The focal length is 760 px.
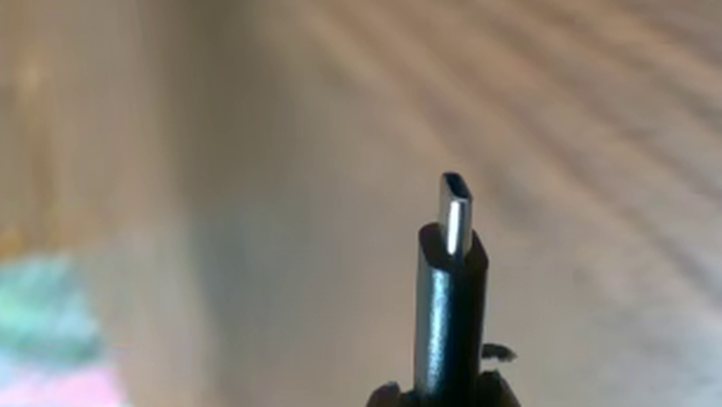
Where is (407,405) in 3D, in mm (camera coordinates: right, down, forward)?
(6, 23, 88)

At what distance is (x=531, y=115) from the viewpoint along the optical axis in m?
0.155

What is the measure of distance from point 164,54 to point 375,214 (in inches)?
7.50

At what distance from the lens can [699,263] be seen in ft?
0.416

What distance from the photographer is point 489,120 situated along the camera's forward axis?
0.546 feet

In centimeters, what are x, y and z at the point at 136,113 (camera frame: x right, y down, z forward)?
(-12.5, -5.1, 43.3)

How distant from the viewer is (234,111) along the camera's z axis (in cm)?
30.2

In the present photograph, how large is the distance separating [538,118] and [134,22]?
11.85 inches

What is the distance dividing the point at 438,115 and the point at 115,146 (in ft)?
1.178

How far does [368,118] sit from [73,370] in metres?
0.925

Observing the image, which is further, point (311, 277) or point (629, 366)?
point (311, 277)

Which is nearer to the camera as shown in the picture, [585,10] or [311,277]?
[585,10]

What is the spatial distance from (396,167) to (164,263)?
0.279 meters

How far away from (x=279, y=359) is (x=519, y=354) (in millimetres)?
162

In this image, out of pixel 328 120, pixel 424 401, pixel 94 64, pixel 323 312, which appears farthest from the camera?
pixel 94 64

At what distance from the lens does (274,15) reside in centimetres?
25.1

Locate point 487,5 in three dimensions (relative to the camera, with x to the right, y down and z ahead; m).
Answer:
(0.027, -0.042, 0.159)

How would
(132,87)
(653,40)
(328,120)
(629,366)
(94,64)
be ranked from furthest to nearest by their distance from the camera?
(94,64), (132,87), (328,120), (629,366), (653,40)

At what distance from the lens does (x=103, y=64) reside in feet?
1.581

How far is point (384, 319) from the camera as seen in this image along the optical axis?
231 millimetres

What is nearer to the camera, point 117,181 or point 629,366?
point 629,366

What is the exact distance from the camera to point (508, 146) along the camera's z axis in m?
0.164

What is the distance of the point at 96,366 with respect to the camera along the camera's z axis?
104.0 cm
